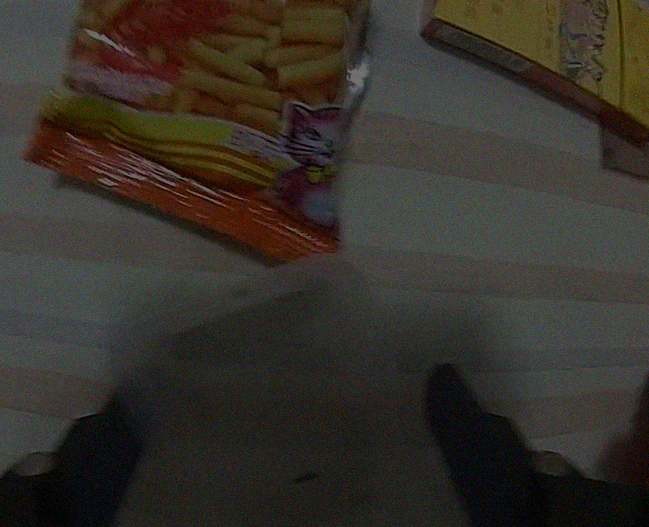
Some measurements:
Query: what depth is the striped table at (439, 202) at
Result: about 7.7 in
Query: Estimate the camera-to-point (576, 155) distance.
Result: about 8.1 in
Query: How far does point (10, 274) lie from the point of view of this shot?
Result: about 6.5 in
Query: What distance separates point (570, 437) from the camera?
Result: about 8.4 in
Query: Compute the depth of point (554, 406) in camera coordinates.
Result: about 8.2 in
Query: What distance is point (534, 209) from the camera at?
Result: about 8.1 in
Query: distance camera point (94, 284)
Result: about 6.8 in
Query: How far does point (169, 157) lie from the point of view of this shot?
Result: about 6.1 in
